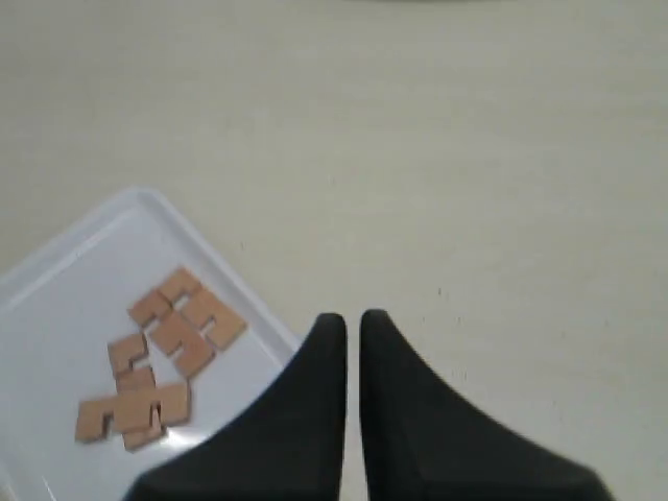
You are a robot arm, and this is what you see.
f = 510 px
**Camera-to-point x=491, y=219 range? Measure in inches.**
15.7 inches

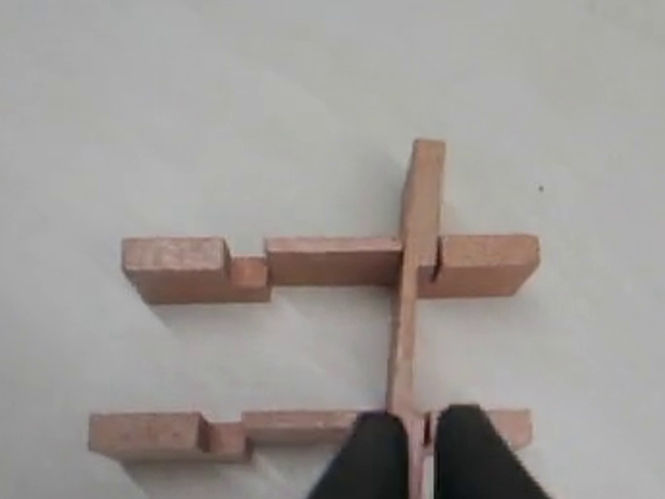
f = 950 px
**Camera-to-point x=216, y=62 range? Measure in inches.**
8.2 inches

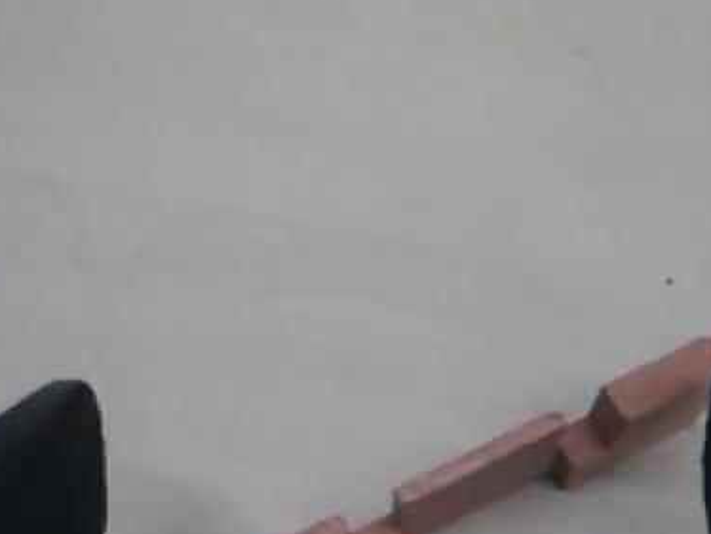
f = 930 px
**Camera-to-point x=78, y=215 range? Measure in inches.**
7.3 inches

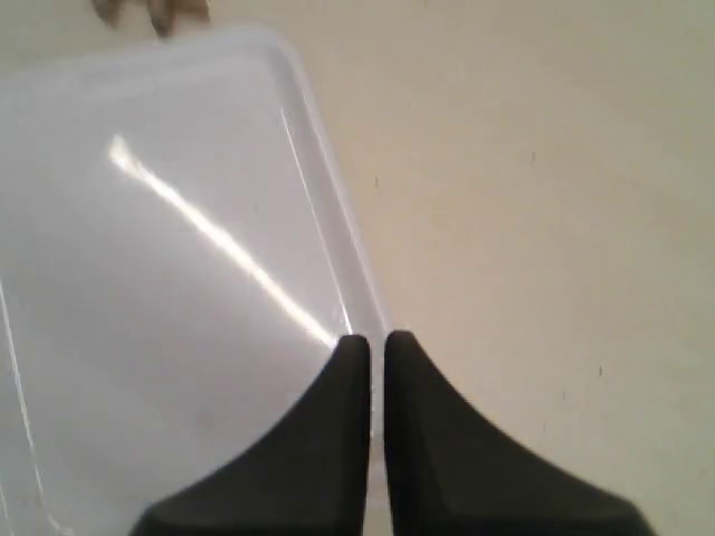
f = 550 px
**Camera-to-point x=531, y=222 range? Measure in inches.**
12.3 inches

